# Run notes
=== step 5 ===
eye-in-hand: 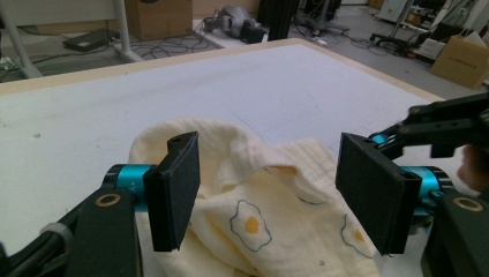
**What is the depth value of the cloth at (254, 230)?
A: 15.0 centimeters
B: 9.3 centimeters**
A

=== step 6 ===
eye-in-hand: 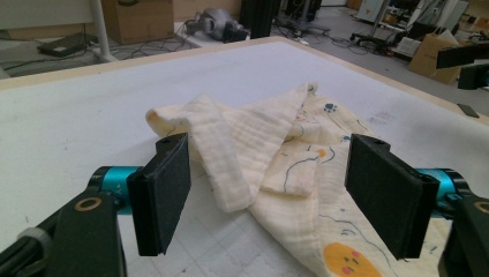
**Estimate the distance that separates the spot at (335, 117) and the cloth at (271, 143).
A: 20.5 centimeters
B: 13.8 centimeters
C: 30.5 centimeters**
B

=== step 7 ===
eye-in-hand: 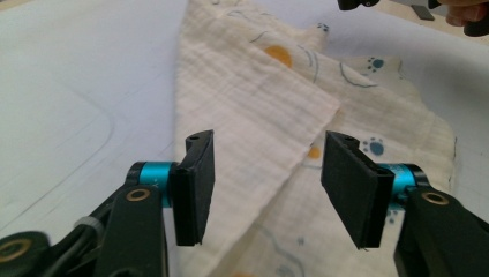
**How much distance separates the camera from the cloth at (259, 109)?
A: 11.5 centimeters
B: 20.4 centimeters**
B

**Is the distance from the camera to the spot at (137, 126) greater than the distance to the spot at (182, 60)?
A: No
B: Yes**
A

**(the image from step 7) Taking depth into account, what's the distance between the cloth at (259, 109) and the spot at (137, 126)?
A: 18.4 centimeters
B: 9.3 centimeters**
B

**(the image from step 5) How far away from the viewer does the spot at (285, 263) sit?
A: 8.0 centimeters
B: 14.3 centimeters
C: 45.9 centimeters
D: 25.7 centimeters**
B

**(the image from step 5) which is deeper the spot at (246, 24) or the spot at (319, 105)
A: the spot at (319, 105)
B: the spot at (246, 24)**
B

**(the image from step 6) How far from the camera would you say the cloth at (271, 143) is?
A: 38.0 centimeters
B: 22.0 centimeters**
B

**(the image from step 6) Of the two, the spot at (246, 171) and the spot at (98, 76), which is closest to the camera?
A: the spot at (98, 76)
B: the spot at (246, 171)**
B

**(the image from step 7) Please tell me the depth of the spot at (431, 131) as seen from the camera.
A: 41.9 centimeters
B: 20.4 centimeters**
B

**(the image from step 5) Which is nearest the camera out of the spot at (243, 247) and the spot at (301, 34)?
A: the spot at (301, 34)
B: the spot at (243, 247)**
B

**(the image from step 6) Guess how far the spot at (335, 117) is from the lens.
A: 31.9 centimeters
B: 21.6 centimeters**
A

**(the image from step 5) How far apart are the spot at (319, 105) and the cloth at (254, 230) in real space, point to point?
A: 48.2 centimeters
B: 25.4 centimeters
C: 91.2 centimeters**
B

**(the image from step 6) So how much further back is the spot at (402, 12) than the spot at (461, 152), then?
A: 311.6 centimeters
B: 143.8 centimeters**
A

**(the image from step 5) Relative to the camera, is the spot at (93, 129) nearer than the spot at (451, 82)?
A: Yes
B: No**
A

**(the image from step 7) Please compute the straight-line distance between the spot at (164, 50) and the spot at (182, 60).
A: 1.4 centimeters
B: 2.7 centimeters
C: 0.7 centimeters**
B

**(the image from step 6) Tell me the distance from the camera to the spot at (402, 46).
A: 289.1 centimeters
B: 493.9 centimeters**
A

